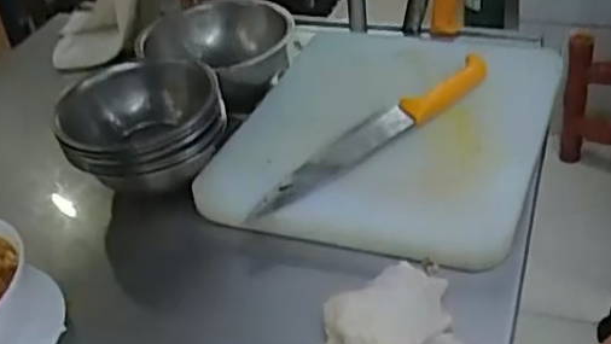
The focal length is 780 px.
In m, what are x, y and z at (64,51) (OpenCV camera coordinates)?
(-0.348, -0.174, 1.174)

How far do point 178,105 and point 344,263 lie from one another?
25.7 centimetres

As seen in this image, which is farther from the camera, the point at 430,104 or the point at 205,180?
the point at 430,104

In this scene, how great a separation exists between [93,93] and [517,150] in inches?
18.77

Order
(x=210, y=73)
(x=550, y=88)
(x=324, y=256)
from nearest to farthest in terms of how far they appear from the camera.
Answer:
(x=324, y=256) → (x=210, y=73) → (x=550, y=88)

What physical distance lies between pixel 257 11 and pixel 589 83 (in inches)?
54.90

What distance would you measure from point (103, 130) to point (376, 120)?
0.30 metres

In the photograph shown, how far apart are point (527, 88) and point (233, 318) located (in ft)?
1.61

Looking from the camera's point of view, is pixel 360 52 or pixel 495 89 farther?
pixel 360 52

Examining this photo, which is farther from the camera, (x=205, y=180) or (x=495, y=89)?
(x=495, y=89)

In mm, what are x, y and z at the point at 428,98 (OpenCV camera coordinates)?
(145, -87, 916)

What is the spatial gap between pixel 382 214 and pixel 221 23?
1.224 ft

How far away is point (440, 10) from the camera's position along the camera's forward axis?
1.11 meters

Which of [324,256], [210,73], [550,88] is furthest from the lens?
[550,88]

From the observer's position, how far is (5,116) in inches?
44.22

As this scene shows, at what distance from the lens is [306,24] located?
1.13 meters

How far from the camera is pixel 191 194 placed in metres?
0.84

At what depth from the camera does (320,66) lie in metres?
1.05

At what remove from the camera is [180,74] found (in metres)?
0.87

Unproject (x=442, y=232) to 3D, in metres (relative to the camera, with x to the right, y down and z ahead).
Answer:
(0.145, 0.064, 0.813)

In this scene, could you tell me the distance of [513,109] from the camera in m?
0.93

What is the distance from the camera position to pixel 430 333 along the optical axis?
0.66 meters

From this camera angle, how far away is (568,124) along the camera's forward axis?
2.18 meters
